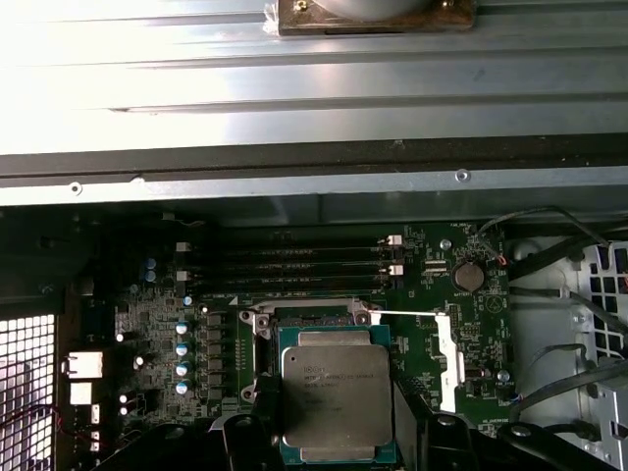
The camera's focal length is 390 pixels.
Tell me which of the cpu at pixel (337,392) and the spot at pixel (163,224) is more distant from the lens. The spot at pixel (163,224)
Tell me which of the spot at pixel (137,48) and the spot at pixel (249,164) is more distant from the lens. The spot at pixel (137,48)
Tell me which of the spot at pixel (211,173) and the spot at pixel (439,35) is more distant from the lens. The spot at pixel (439,35)
